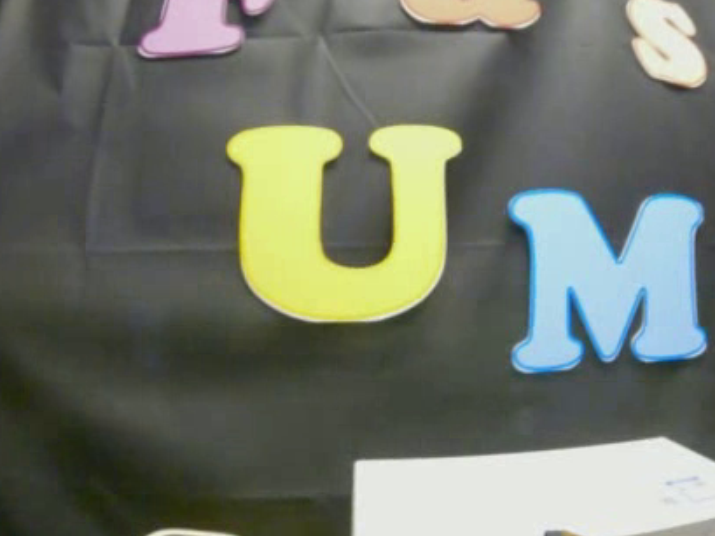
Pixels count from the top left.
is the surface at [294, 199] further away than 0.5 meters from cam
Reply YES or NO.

YES

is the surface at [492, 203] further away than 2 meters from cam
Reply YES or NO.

NO

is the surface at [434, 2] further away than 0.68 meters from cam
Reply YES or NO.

YES

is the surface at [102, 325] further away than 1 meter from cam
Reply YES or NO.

NO

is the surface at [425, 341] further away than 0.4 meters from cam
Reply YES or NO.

YES

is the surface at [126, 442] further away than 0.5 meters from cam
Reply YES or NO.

YES

